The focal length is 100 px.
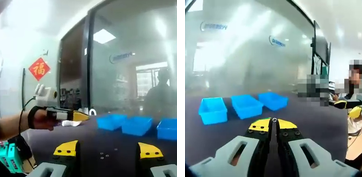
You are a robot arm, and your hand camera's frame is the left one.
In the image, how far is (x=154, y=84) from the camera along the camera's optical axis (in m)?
0.570

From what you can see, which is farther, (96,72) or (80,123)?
(96,72)

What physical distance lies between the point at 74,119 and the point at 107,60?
0.787 metres

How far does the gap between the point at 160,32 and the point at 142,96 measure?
54.1cm

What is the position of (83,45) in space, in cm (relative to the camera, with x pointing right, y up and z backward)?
(-8.5, 56.3, -118.4)

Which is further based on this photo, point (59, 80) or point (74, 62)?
point (59, 80)

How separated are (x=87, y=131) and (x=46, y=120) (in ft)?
0.889

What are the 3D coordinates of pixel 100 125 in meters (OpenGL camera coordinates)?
(0.062, -0.210, -0.524)

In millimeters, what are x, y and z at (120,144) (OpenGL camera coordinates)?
(110, -208, -304)

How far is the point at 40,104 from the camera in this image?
28.8 cm

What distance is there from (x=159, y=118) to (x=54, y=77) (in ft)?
5.941

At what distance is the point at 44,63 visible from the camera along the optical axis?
5.697 ft

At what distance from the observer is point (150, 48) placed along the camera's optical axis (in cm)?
58.5

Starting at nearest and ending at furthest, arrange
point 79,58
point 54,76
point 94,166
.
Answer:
1. point 94,166
2. point 79,58
3. point 54,76

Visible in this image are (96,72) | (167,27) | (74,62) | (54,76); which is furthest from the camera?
(54,76)

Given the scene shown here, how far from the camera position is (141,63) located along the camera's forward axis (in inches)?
25.60

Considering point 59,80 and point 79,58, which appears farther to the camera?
point 59,80

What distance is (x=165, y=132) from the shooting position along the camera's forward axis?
25.2 cm

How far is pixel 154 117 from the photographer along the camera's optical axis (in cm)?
55.5

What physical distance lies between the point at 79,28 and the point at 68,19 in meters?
0.428

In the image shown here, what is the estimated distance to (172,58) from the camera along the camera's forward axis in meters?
0.454

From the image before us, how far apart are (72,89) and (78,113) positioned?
4.409ft

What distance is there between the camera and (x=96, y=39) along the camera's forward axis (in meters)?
1.077
